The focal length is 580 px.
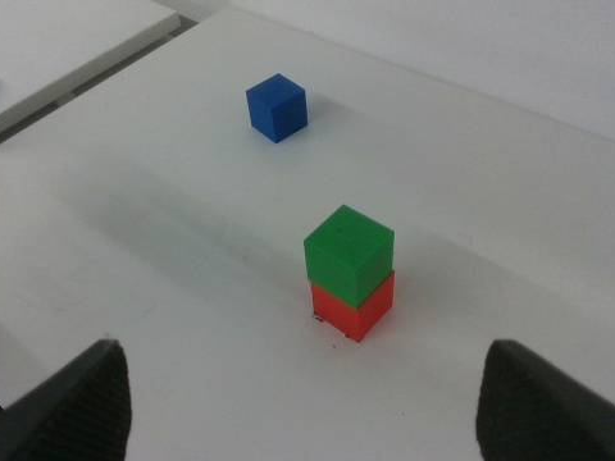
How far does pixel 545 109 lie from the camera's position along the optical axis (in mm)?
663

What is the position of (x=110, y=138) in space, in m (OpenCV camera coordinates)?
(-0.245, -0.114, 0.708)

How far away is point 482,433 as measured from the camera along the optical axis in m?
0.120

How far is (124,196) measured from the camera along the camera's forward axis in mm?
637

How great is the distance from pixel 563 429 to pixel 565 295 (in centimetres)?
46.8

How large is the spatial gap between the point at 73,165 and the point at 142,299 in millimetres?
235

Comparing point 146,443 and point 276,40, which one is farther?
point 276,40

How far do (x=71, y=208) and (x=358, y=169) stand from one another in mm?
322

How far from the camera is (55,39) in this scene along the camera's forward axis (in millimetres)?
881

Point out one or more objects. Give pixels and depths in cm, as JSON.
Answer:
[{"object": "green cube", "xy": [349, 250], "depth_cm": 43.4}, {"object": "blue cube", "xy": [276, 105], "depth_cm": 65.2}, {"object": "red cube", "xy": [356, 307], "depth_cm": 45.9}]

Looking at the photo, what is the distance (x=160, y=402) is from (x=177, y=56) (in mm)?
538

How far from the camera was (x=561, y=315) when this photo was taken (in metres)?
0.508

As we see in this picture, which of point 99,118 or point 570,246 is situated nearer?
point 570,246

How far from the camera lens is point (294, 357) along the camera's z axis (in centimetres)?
48.9

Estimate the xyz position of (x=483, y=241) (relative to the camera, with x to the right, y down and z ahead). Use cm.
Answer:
(16.7, 1.0, 56.7)

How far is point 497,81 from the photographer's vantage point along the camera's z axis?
680 millimetres

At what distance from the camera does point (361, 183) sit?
629 millimetres
